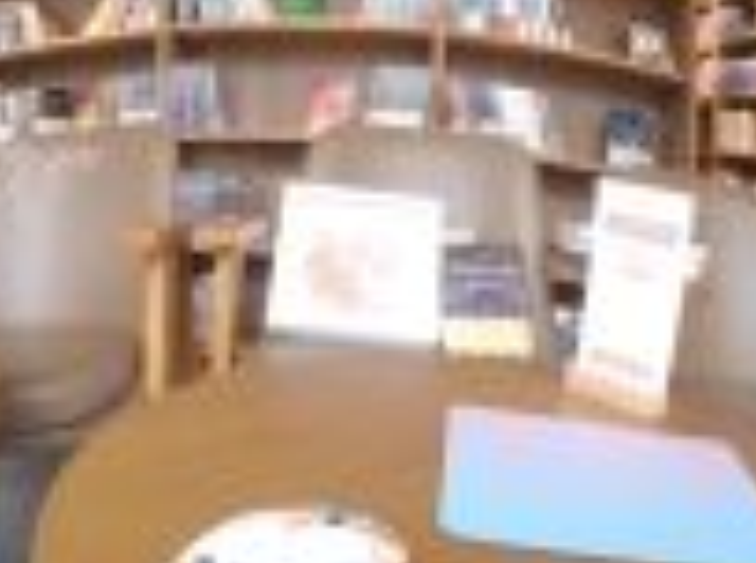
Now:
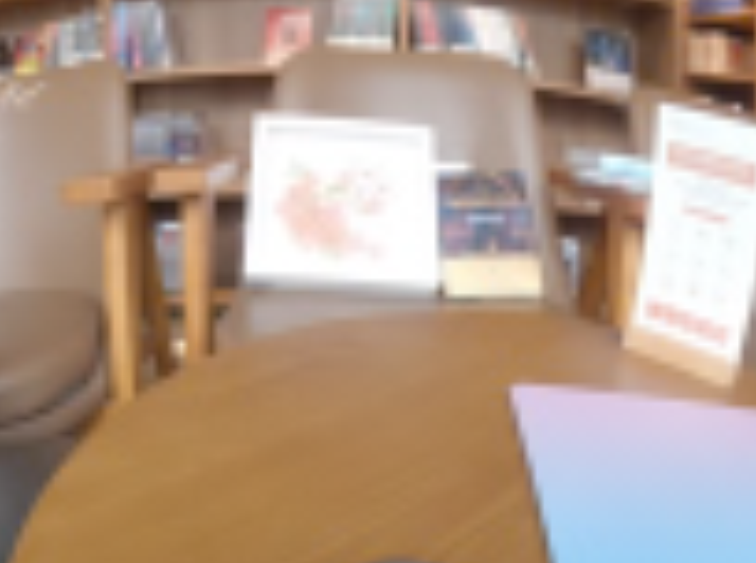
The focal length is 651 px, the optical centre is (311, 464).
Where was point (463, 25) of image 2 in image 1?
[492, 103]
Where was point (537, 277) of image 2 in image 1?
[526, 337]
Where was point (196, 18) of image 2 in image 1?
[246, 84]
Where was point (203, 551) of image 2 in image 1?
[190, 489]
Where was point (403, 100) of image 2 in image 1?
[419, 173]
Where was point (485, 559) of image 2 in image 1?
[391, 508]
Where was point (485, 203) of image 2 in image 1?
[485, 270]
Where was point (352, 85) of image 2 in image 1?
[374, 158]
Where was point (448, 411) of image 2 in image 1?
[395, 420]
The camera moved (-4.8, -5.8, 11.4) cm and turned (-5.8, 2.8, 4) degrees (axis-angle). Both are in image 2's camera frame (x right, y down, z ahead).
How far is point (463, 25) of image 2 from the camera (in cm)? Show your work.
Match in image 1: (492, 103)
Lens distortion: too large to triangulate
Depth ≈ 149.4 cm
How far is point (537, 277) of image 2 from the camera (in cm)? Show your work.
Match in image 1: (526, 337)
Lens distortion: too large to triangulate
Depth ≈ 91.2 cm
